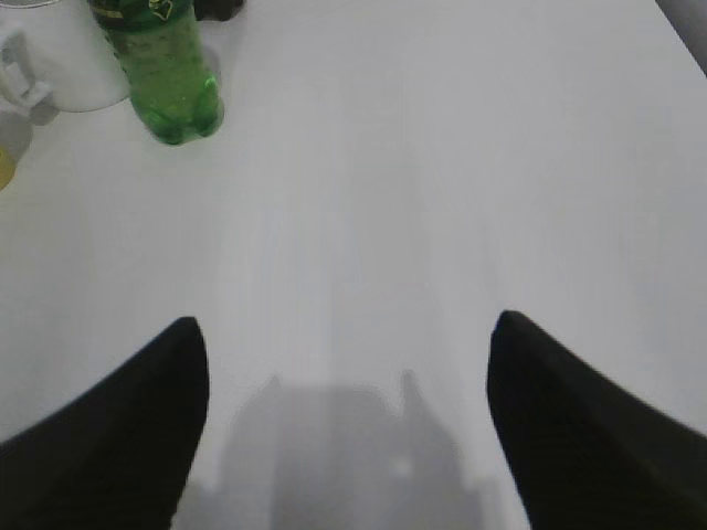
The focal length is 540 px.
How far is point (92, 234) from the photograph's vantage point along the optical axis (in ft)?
1.142

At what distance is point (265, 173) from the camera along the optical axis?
0.374m

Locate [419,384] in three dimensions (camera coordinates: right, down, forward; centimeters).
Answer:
(3.3, 7.4, 28.6)

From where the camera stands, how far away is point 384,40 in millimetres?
459

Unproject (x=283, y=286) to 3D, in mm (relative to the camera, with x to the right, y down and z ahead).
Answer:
(-43, 25, 322)

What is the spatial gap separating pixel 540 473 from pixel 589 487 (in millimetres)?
19

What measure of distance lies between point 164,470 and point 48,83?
0.362 m

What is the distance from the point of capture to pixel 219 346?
300mm

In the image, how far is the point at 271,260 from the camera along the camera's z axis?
332 millimetres

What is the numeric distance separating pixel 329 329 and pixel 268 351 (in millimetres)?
36

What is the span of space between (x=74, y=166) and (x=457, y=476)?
1.051ft

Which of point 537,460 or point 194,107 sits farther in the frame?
point 194,107

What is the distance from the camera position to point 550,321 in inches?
12.05

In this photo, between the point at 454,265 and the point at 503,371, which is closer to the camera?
the point at 503,371

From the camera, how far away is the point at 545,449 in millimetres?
92

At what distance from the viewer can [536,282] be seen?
0.320 meters

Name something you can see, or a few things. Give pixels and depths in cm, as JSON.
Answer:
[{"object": "white mug", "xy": [50, 61], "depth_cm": 35.7}]

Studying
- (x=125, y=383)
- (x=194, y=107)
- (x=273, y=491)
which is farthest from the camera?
(x=194, y=107)
